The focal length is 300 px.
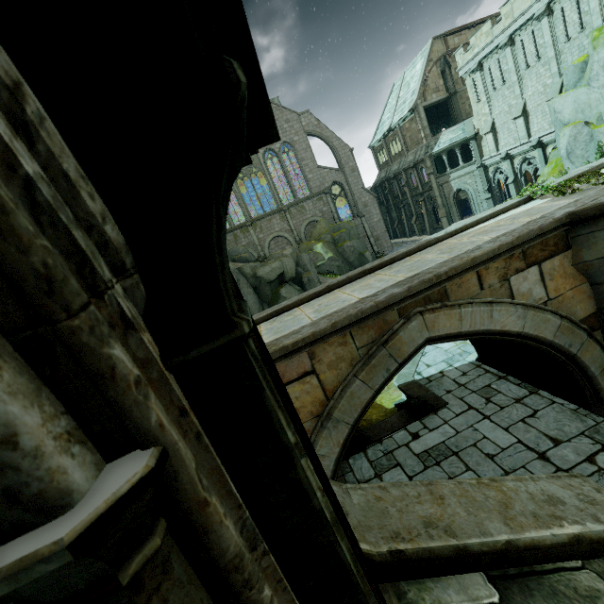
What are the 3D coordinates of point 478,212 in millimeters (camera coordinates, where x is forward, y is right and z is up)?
(34062, 19852, 10059)

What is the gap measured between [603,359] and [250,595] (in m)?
9.72

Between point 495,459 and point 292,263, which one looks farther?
point 292,263

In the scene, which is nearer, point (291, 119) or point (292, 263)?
point (292, 263)

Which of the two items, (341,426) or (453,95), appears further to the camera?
(453,95)

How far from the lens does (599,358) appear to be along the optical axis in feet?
23.3

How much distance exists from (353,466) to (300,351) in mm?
5197

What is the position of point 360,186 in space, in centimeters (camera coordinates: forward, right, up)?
(3906, 751, 1495)

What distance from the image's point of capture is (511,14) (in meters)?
24.1

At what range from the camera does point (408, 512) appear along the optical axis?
80.2 inches

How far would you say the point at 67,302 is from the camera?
0.48 meters

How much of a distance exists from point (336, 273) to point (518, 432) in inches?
1083

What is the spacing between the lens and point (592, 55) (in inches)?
783

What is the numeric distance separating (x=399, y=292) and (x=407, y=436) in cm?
551

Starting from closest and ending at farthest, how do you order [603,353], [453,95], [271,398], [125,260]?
[125,260]
[271,398]
[603,353]
[453,95]

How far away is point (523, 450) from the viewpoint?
7.30m

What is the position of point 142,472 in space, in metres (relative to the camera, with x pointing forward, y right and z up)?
(0.51, -0.27, -0.29)

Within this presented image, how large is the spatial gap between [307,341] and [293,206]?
113 feet

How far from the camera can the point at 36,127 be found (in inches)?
19.9

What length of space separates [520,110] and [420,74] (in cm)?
1360

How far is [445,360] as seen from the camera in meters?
12.1

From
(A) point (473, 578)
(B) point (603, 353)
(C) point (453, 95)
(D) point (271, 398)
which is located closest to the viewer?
(D) point (271, 398)

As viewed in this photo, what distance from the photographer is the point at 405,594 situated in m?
1.72
